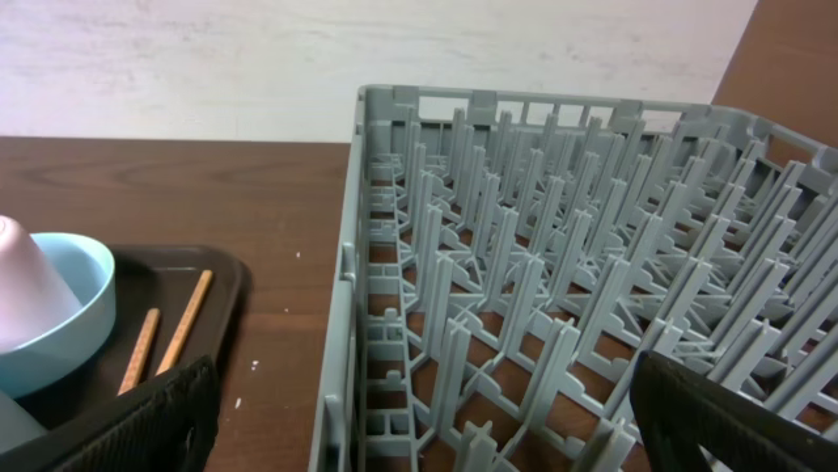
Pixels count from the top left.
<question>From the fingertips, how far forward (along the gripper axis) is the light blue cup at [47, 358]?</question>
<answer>Approx. 114mm.</answer>
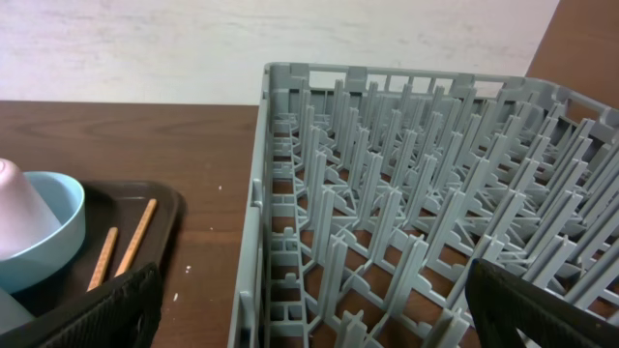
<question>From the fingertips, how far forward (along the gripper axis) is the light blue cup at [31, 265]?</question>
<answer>Approx. 112mm.</answer>
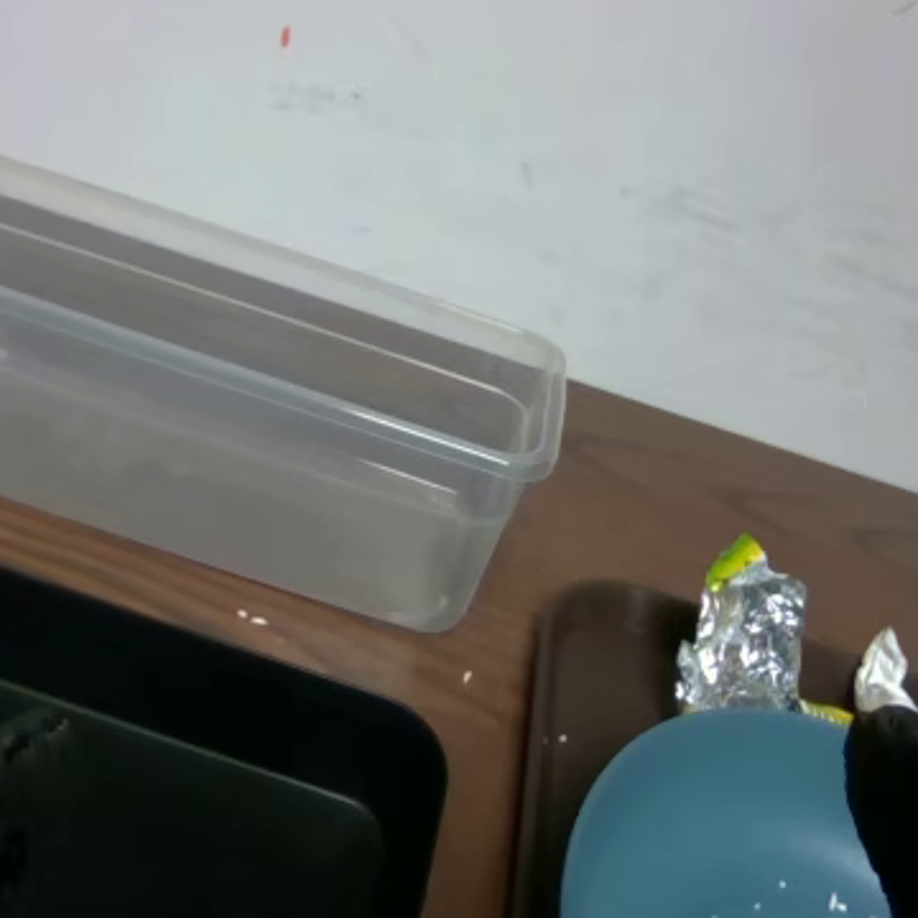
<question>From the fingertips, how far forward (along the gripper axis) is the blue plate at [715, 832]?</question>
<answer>Approx. 129mm.</answer>
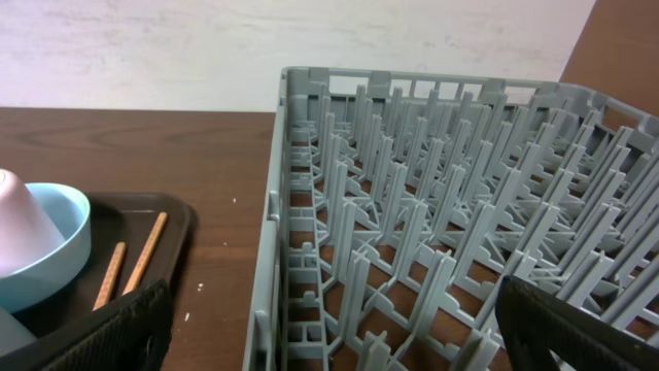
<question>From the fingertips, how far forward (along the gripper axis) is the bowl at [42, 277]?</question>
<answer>Approx. 116mm.</answer>
